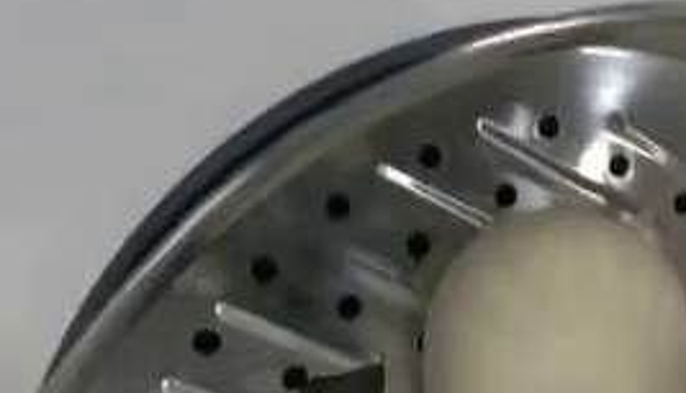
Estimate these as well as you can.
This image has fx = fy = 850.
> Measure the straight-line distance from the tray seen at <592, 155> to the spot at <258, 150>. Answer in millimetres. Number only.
109
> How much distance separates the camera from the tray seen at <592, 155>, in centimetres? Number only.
23.9
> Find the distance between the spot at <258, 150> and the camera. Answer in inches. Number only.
6.9
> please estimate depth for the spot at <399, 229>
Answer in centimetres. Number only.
23.4
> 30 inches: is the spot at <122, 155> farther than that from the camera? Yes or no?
no
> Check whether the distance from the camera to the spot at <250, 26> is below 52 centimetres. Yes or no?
yes
